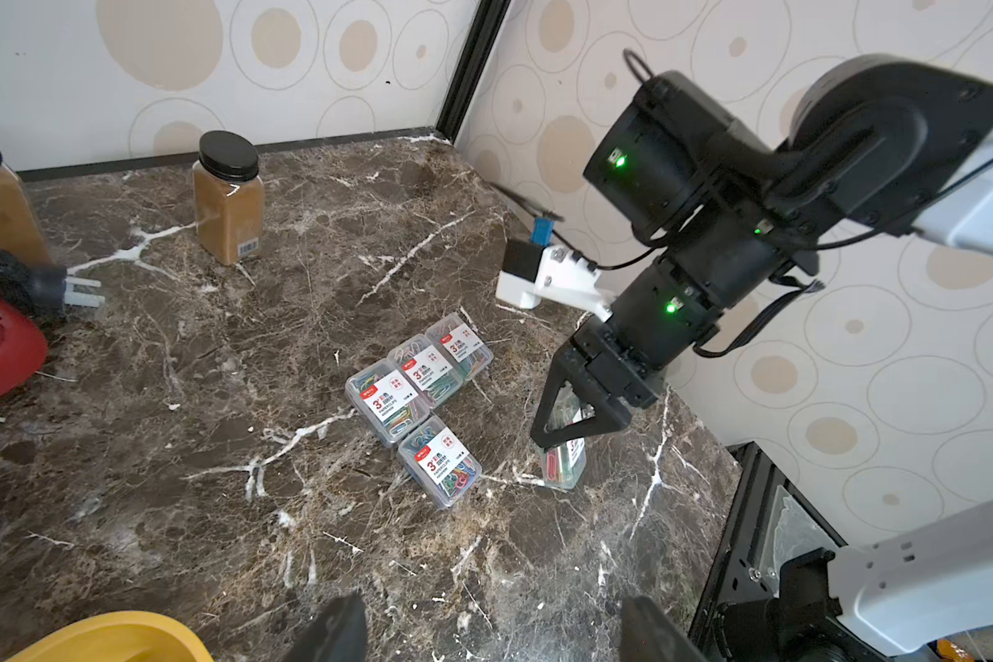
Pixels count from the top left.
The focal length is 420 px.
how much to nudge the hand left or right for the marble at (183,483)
Left: 0.23 metres
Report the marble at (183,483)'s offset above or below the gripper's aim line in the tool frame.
Down: 0.12 metres
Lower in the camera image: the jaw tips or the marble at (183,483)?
The jaw tips
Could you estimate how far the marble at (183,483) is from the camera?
0.31 metres
